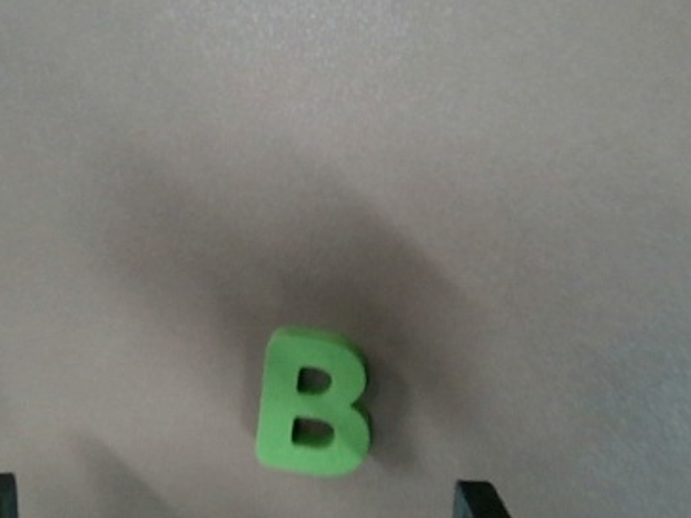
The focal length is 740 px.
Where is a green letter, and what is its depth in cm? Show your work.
Position in the image: (312, 432)
Edge pixels: (309, 472), (324, 331)
Size in the image = sqrt((324 - 309)**2 + (472 - 331)**2) = 142 px
Real size ~ 3.3 cm
Depth = focal length * real size / size in the image = 740 * 3.3 / 142 = 17.2 cm
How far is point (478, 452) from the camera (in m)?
0.17
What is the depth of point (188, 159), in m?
0.17
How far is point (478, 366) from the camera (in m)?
0.17
